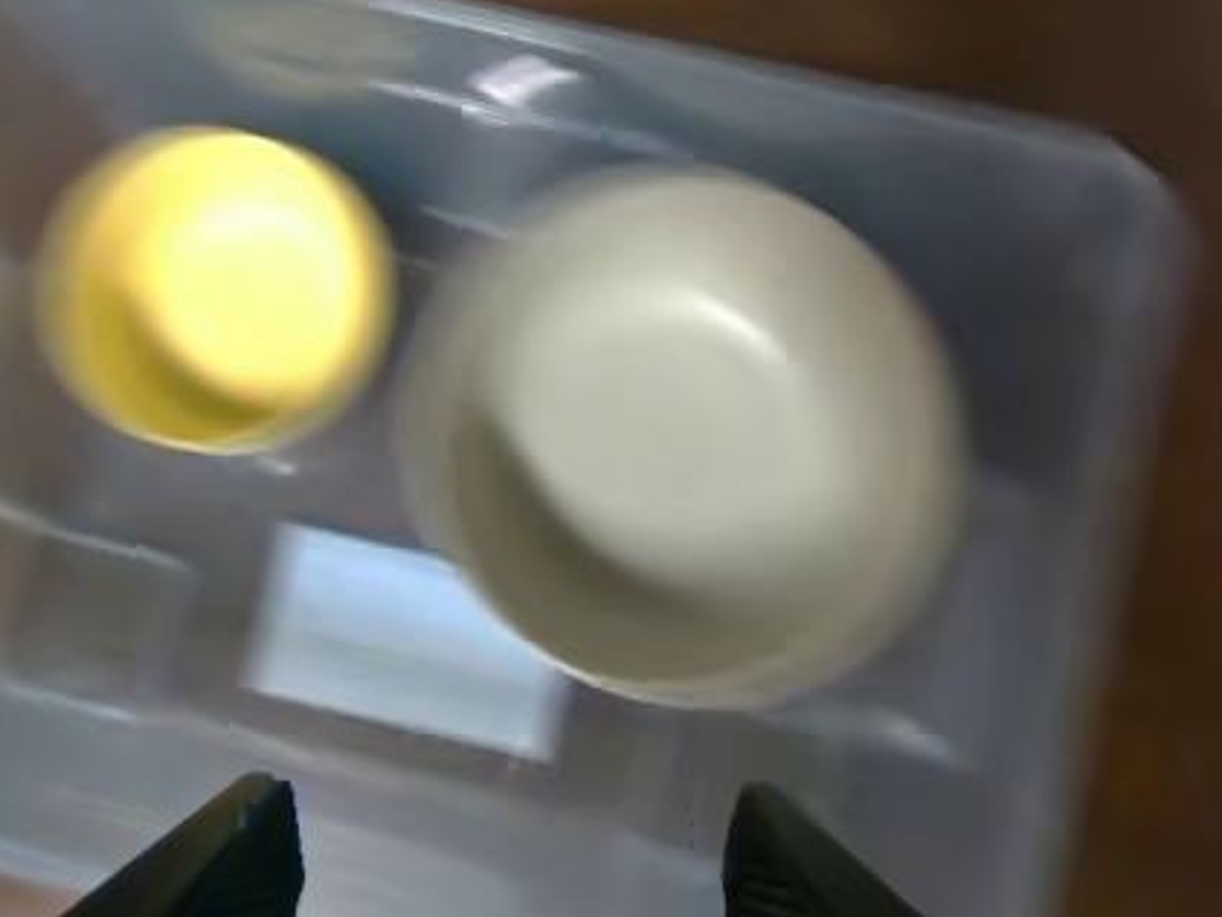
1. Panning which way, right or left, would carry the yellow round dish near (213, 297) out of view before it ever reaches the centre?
right
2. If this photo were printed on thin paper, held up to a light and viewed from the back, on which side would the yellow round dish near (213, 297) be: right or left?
right
